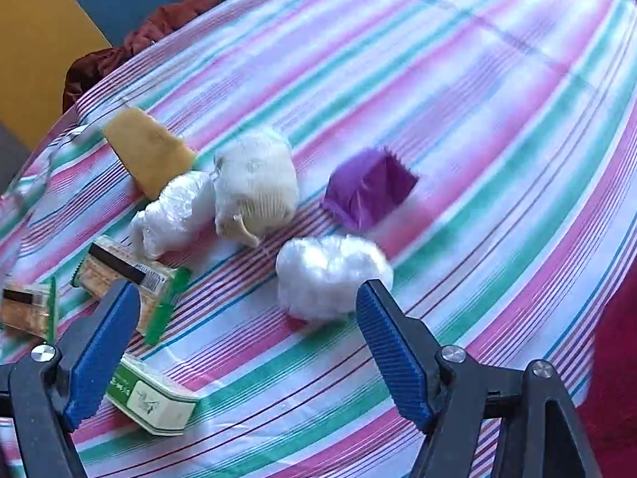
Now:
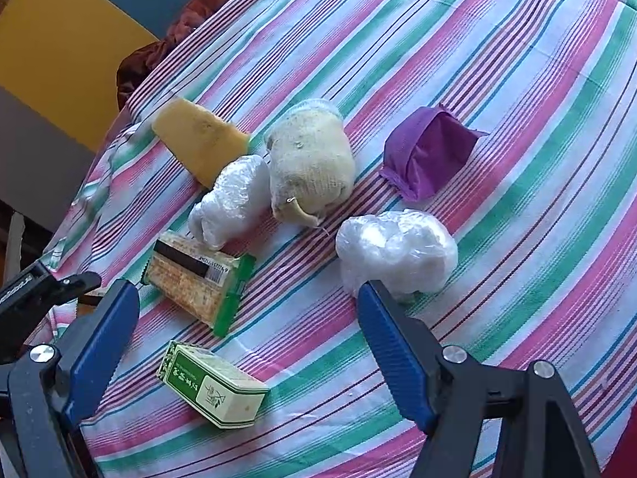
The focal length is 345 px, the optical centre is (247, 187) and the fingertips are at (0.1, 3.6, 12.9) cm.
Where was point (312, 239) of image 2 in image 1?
[250, 258]
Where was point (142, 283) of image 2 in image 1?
[72, 285]
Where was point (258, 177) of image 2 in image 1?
[204, 193]
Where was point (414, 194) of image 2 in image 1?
[355, 224]
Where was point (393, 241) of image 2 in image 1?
[334, 263]
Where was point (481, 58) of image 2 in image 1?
[428, 111]
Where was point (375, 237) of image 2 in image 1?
[318, 258]
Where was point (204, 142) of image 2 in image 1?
[154, 153]
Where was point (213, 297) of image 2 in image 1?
[147, 305]
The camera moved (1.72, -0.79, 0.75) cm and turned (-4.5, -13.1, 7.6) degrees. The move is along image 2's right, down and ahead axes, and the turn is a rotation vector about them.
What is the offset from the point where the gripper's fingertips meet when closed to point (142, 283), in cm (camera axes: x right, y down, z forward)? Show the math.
Match in image 1: (72, 285)
Lens distortion: too large to triangulate
Depth by eye ≈ 29.6 cm
Right of the camera ≈ -9.5 cm
Down from the camera ≈ 8.7 cm
Offset = (right, down, depth) - fingertips = (-9.5, 8.7, 29.6) - (0.1, 3.6, 12.9) = (-9.6, 5.1, 16.7) cm
Between the fingers? no
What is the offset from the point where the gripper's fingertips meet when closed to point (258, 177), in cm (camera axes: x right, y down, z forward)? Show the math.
Match in image 1: (204, 193)
Lens distortion: small
Corrected for the turn = (204, 193) rotated by (4.5, 13.1, -7.6) degrees = (282, 166)
Shift in x = 282 - 258 = 24 px
Pixels from centre = 282 - 247 = 35 px
Depth = (focal length · move right - pixels from centre · move ahead) / shift = (345 · 1.72 - 35 · 0.75) / 24 = (593.4 - 26.25) / 24 = 567.15 / 24 = 23.6 cm
Right of the camera = (x - centre x) · depth / focal length = (258 - 247) · 23.6 / 345 = 0.8 cm
Down from the camera = (y - centre y) · depth / focal length = (177 - 187) · 23.6 / 345 = -0.7 cm
Offset = (right, down, depth) - fingertips = (0.8, -0.7, 23.6) - (0.1, 3.6, 12.9) = (0.7, -4.3, 10.7) cm
Between the fingers? no
